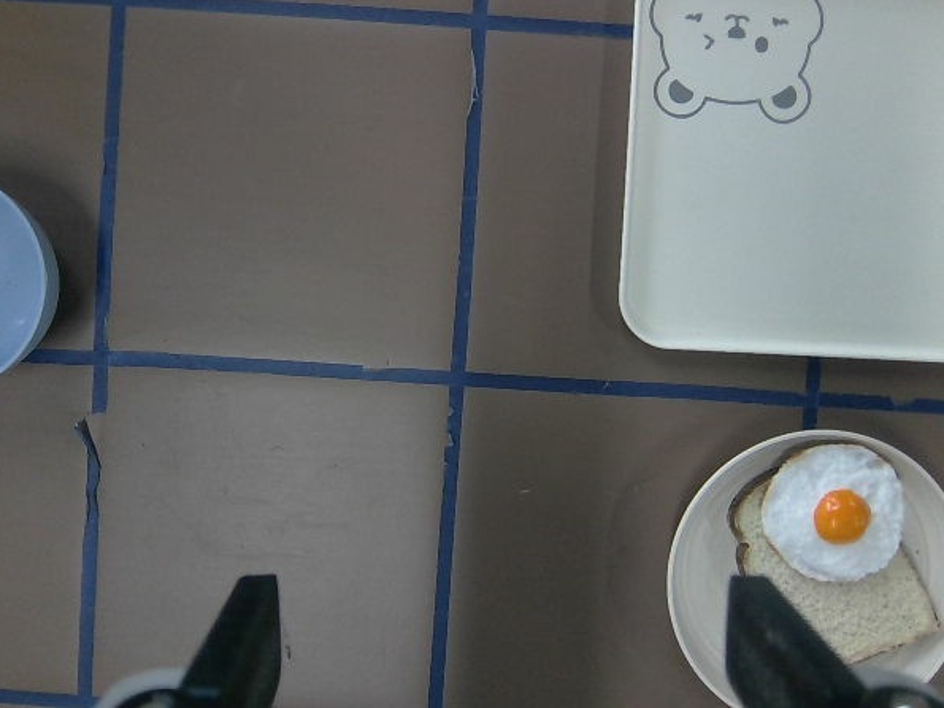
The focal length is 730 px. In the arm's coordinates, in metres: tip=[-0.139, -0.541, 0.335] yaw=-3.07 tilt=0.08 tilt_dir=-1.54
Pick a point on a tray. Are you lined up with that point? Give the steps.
Tray: pixel (782, 207)
Where the gripper would land: (458, 401)
Gap right in the image ~ 0.220 m
Gap up in the image ~ 0.131 m
Image right, in the arm's axes = (cos(yaw), sin(yaw)) = (cos(-3.07), sin(-3.07)) = (-0.997, -0.072)
Image up, in the arm's axes = (-sin(yaw), cos(yaw)) = (0.072, -0.997)
Move = gap right * image right + gap up * image up = 0.220 * (-0.997, -0.072) + 0.131 * (0.072, -0.997) = (-0.210, -0.146) m
Goal = tip + move = (-0.139, -0.541) + (-0.210, -0.146) = (-0.349, -0.687) m
Distance to move = sqrt((-0.210)**2 + (-0.146)**2) = 0.256 m
Lined up (within 0.02 m)? 0.256 >= 0.02, so no
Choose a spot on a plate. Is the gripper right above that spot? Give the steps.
Plate: pixel (702, 556)
Where the gripper would land: (458, 401)
Gap right in the image ~ 0.164 m
Gap up in the image ~ -0.105 m
Image right, in the arm's axes = (cos(yaw), sin(yaw)) = (cos(-3.07), sin(-3.07)) = (-0.997, -0.072)
Image up, in the arm's axes = (-sin(yaw), cos(yaw)) = (0.072, -0.997)
Move = gap right * image right + gap up * image up = 0.164 * (-0.997, -0.072) + (-0.105) * (0.072, -0.997) = (-0.171, 0.093) m
Goal = tip + move = (-0.139, -0.541) + (-0.171, 0.093) = (-0.310, -0.448) m
Distance to move = sqrt((-0.171)**2 + 0.093**2) = 0.195 m
Lined up (within 0.02 m)? 0.195 >= 0.02, so no
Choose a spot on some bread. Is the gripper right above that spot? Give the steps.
Bread: pixel (868, 616)
Where the gripper would land: (458, 401)
Gap right in the image ~ 0.269 m
Gap up in the image ~ -0.141 m
Image right, in the arm's axes = (cos(yaw), sin(yaw)) = (cos(-3.07), sin(-3.07)) = (-0.997, -0.072)
Image up, in the arm's axes = (-sin(yaw), cos(yaw)) = (0.072, -0.997)
Move = gap right * image right + gap up * image up = 0.269 * (-0.997, -0.072) + (-0.141) * (0.072, -0.997) = (-0.278, 0.121) m
Goal = tip + move = (-0.139, -0.541) + (-0.278, 0.121) = (-0.417, -0.420) m
Distance to move = sqrt((-0.278)**2 + 0.121**2) = 0.303 m
Lined up (within 0.02 m)? 0.303 >= 0.02, so no
